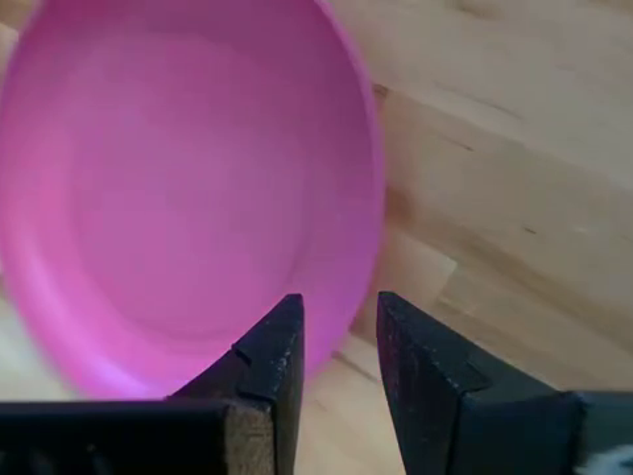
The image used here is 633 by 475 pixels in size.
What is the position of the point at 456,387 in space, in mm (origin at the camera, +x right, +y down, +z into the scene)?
(21, 22, 63)

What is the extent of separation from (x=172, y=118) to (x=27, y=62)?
77mm

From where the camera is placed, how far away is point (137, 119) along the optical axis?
19.5 centimetres

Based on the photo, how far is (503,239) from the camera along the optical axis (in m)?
0.15

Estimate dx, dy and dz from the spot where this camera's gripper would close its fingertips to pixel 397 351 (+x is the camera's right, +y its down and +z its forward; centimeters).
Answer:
(1.0, 0.4, -2.2)

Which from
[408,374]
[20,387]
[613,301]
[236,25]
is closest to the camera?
[408,374]

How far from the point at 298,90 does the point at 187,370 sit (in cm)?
12.8

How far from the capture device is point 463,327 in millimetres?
153

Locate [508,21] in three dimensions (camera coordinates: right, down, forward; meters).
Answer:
(0.062, -0.070, 0.141)

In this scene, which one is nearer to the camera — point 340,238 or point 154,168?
point 340,238

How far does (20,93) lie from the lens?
0.20m

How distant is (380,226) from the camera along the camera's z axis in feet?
0.48

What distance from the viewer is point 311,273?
0.17 meters

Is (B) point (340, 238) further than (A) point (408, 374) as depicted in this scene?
Yes

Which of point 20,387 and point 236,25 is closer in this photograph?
point 236,25

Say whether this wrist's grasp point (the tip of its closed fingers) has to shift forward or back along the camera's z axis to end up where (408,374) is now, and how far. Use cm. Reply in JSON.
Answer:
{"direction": "back", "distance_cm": 2.8}

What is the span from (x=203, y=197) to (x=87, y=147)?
0.07 meters

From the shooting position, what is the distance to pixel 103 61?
19.7cm

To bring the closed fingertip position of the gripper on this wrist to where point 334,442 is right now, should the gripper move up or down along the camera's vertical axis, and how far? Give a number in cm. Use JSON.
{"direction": "down", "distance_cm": 6.5}

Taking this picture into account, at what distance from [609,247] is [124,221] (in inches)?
7.72

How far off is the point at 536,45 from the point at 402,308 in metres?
0.10

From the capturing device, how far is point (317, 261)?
6.50 inches

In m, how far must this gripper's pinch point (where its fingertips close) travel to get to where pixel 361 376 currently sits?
0.07

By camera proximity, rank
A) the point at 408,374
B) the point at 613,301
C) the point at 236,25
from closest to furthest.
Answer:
the point at 408,374
the point at 613,301
the point at 236,25

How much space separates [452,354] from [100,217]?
19.0 centimetres

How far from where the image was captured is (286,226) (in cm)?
17.1

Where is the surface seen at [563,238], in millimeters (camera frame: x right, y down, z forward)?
(79, 0, 140)
